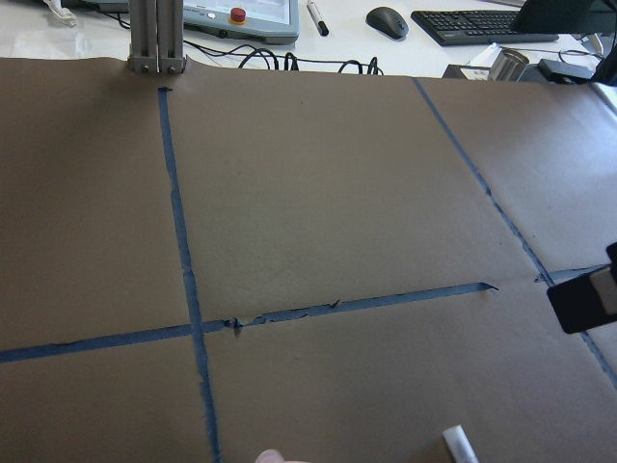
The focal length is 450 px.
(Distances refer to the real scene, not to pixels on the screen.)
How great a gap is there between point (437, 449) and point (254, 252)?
9.47 inches

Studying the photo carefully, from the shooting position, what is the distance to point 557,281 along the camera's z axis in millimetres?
520

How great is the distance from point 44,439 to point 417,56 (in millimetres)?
984

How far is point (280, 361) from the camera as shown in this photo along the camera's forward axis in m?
0.39

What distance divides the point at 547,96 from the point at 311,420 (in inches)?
28.85

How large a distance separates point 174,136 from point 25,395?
313 mm

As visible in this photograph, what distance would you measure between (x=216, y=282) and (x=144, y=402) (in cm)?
12.1

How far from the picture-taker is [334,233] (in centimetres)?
49.0

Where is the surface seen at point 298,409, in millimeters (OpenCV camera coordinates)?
(-9, 142, 364)

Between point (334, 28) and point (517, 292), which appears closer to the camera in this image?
point (517, 292)

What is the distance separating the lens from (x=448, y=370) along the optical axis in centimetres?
41.7

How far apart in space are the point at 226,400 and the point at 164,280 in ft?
0.41

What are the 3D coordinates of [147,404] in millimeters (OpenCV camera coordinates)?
(-122, 130, 341)

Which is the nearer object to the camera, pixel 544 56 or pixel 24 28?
pixel 24 28

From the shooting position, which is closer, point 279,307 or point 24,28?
point 279,307

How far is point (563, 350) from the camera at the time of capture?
46.0 centimetres

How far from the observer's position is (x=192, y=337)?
382 millimetres

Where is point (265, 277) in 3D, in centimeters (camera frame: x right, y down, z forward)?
(-4.2, 4.2, 43.5)

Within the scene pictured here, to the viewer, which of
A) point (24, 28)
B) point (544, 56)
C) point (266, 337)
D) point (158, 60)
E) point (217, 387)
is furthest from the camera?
point (544, 56)

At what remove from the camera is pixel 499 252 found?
529mm

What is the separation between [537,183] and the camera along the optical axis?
0.63m

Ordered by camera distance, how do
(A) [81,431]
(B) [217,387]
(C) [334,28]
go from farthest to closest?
(C) [334,28]
(B) [217,387]
(A) [81,431]

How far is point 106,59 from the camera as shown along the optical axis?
58.7 centimetres
